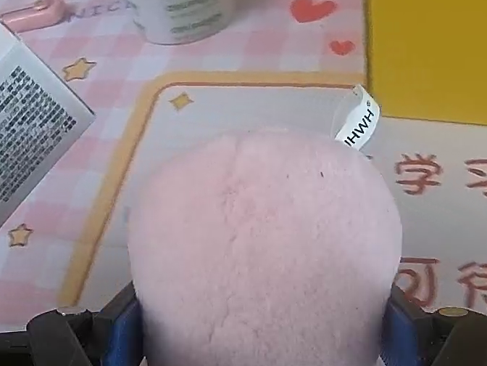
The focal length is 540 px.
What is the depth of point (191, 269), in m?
0.11
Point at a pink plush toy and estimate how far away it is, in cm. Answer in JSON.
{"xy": [263, 243], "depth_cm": 11.2}
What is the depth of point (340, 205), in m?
0.12
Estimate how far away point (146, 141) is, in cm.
32.5
